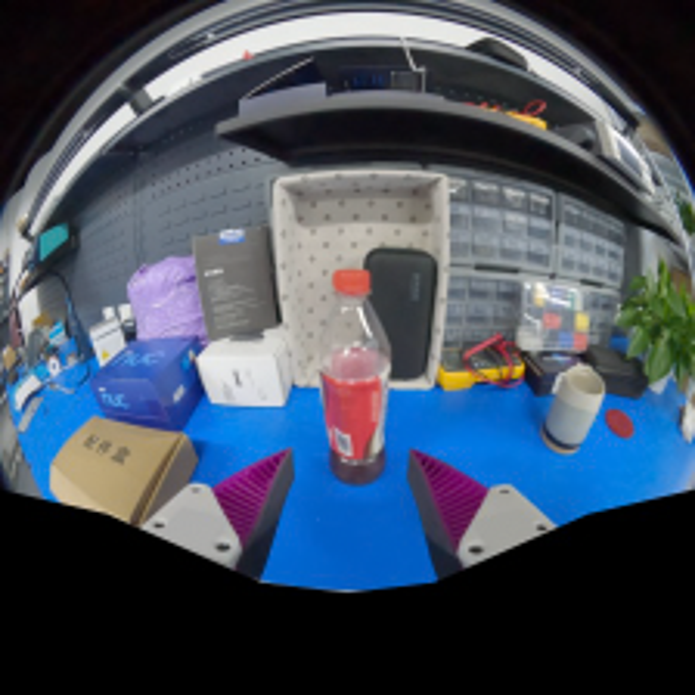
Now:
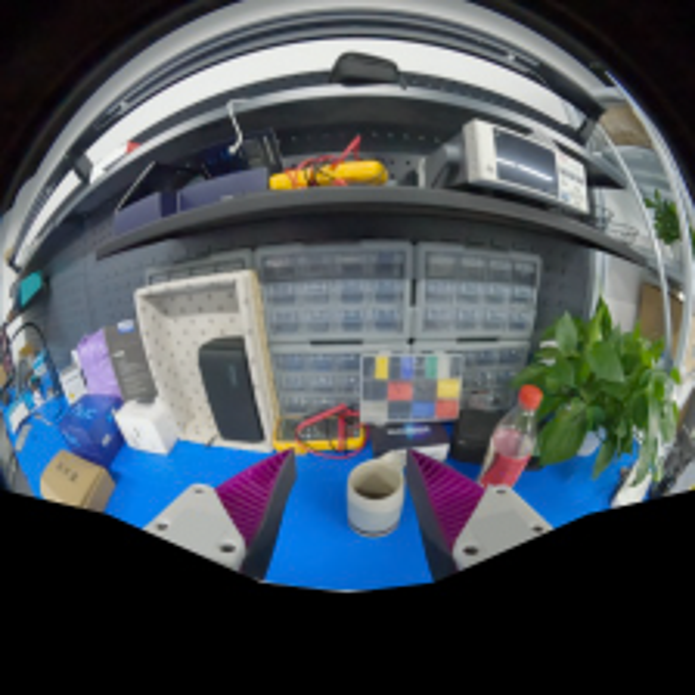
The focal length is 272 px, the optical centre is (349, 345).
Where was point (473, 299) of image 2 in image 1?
[589, 247]
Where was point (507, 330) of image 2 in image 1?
[607, 279]
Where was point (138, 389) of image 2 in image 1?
[234, 322]
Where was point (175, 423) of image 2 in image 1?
[296, 362]
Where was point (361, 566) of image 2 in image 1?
[570, 483]
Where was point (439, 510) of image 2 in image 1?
on the gripper
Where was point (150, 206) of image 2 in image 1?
[315, 92]
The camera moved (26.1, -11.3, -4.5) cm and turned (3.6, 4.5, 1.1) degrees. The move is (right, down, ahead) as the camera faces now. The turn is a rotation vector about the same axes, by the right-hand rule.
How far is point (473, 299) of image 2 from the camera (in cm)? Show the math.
Same point in image 1: (589, 247)
Lens distortion: too large to triangulate
Estimated depth ≈ 47.0 cm
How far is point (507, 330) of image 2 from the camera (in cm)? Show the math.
Same point in image 1: (607, 279)
Lens distortion: too large to triangulate
Estimated depth ≈ 49.2 cm
